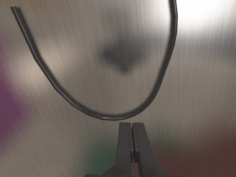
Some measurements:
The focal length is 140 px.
[INFO] viewer distance to point x=57, y=107: 190 mm
[INFO] sensor-to-point x=219, y=140 distance: 213 mm
[INFO] point x=68, y=156 depth estimate: 231 mm
[INFO] point x=196, y=68 distance from viewpoint: 166 mm
[INFO] depth reading for point x=97, y=84: 176 mm
[INFO] measured depth of point x=69, y=2: 139 mm
[INFO] measured depth of point x=222, y=62: 163 mm
